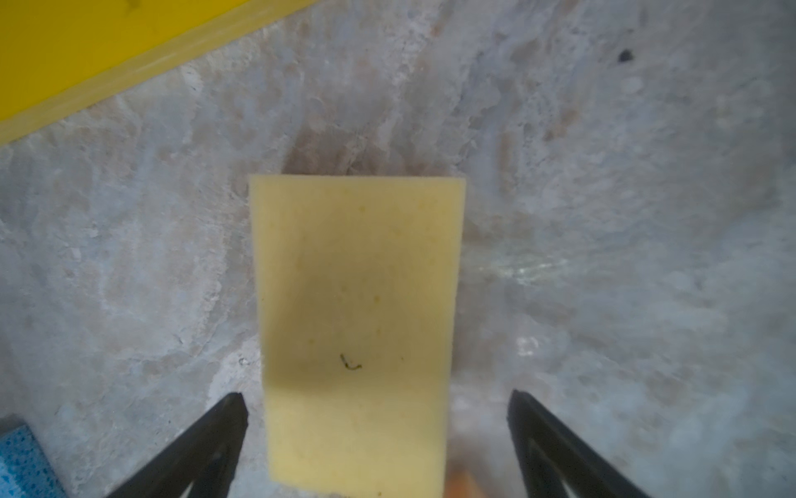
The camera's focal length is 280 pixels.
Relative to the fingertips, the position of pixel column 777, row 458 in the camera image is lower.
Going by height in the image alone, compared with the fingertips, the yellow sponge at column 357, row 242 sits higher.
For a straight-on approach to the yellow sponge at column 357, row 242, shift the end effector 0.005 meters to the left and 0.048 meters up.
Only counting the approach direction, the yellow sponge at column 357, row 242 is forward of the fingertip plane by 0.020 meters.
